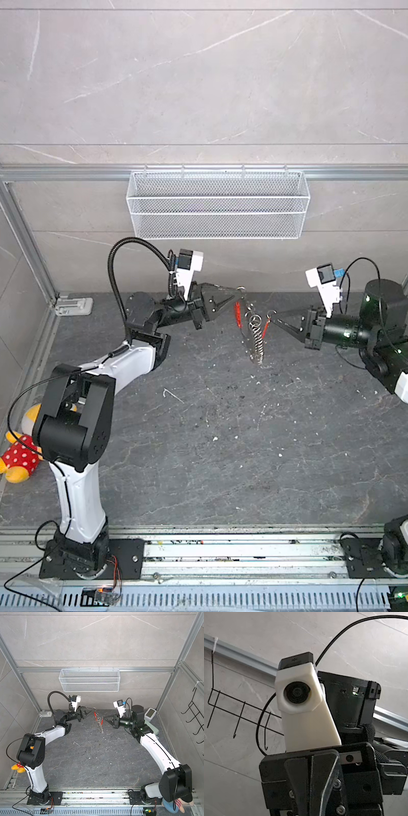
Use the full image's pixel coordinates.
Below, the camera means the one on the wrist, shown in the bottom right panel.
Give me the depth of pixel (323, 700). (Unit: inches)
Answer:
8.9
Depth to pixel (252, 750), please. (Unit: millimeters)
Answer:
710
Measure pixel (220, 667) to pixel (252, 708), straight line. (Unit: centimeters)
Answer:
13.4
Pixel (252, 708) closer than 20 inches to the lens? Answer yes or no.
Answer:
No.
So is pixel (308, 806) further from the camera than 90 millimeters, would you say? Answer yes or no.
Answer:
Yes.
